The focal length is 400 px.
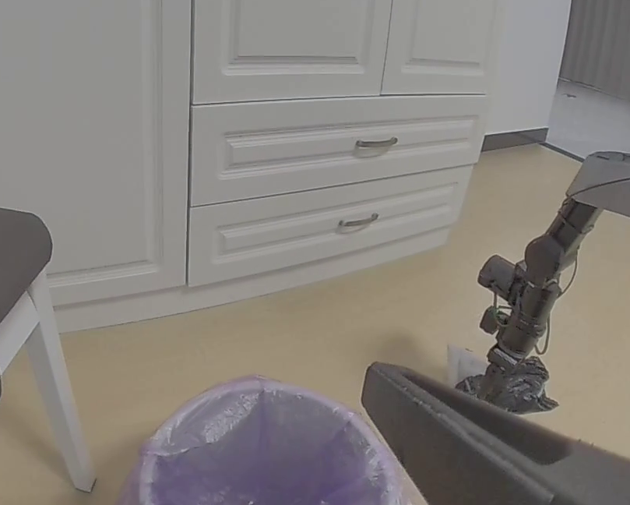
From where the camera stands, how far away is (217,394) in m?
0.41

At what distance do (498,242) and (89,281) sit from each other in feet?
3.91

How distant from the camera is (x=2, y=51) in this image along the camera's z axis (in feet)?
1.23

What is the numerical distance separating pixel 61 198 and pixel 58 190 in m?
0.01

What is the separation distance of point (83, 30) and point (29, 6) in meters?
0.08

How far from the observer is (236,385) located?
1.400 ft

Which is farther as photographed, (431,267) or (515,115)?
(515,115)

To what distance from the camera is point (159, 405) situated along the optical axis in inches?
25.14

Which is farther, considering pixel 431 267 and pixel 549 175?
pixel 549 175

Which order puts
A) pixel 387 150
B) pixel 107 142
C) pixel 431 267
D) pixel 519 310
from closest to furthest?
pixel 107 142
pixel 519 310
pixel 387 150
pixel 431 267

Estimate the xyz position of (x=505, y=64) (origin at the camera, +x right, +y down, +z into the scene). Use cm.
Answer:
(101.3, -87.6, 191.4)

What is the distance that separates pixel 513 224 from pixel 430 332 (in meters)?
0.74

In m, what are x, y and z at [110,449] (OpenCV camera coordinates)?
(-0.287, 0.316, 0.547)

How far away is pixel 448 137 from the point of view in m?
0.98

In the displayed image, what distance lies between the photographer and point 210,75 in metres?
0.57

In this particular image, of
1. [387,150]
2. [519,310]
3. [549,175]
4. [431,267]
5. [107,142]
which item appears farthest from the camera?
[549,175]

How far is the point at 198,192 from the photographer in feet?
2.20

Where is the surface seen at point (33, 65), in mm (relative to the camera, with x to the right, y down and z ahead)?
(-368, -247, 410)

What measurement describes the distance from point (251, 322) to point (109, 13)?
645mm

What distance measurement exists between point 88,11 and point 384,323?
826 mm

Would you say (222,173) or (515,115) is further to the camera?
(515,115)

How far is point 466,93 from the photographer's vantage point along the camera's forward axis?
94.2 centimetres

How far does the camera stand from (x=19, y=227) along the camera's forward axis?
0.829 ft
